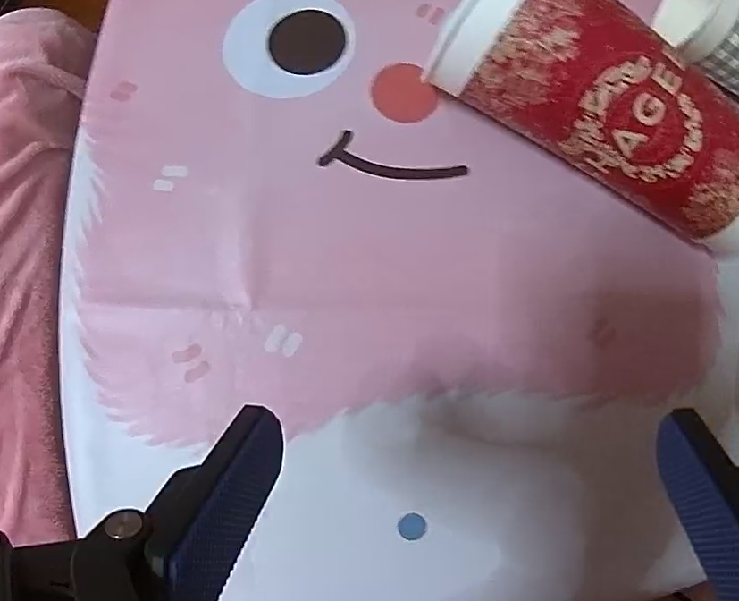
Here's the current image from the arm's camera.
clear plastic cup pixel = not found
line length the tall red cup located at <604, 93> to the spot at pixel <481, 114> = 82 mm
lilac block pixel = not in this picture
the table located at <327, 317> depth (from camera) = 249 mm
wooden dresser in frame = nope
